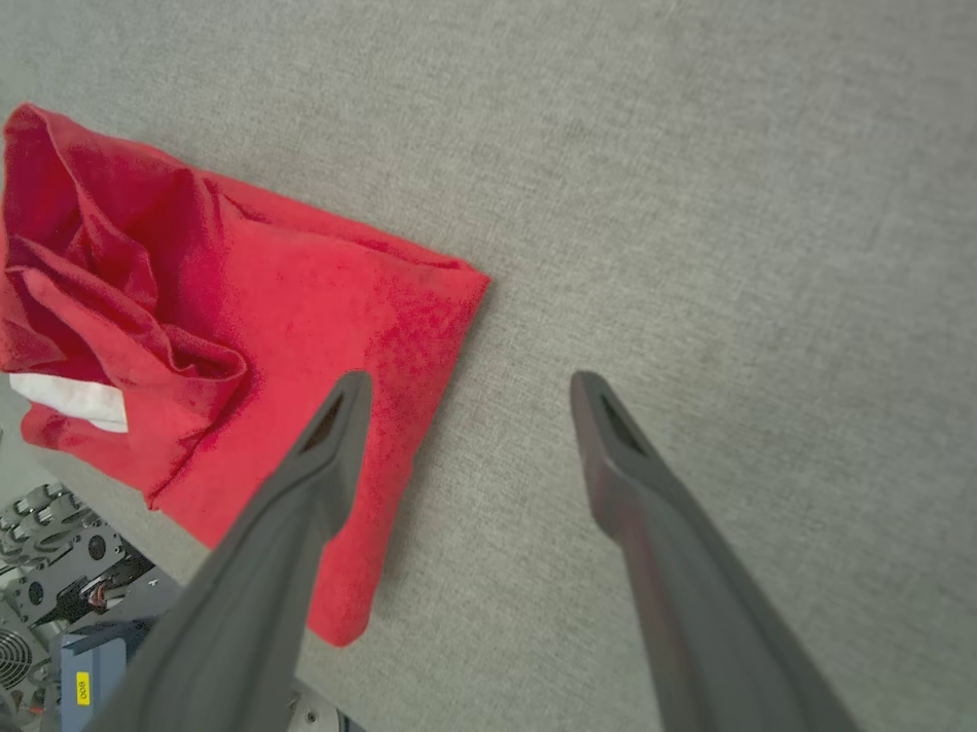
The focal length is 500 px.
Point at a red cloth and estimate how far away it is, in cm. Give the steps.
Position in the image: (197, 293)
Endpoints: (143, 492), (254, 187)
Size in the image = sqrt((254 - 143)**2 + (492 - 187)**2) = 325 px
Real size ~ 14.2 cm
Distance from the camera = focal length * real size / size in the image = 500 * 14.2 / 325 = 21.8 cm
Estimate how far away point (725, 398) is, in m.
0.165
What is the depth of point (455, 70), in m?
0.208
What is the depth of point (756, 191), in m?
0.169
